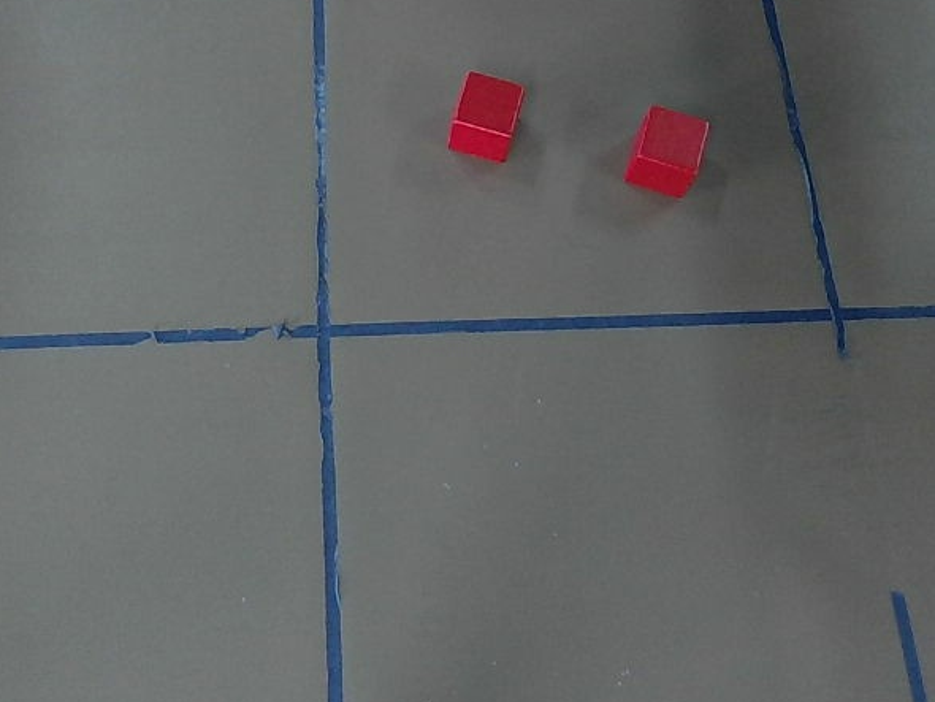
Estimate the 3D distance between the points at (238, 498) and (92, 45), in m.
0.402
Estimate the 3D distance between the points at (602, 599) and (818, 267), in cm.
31.9
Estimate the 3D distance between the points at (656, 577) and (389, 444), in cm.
21.1
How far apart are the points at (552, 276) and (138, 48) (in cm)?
39.7
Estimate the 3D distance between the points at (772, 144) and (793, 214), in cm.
6.6
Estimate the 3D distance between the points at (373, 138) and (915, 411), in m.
0.469
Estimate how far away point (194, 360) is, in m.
0.817
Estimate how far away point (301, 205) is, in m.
0.877
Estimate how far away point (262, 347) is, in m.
0.827
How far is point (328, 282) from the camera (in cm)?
84.8
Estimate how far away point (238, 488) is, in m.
0.783
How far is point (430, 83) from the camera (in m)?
0.928
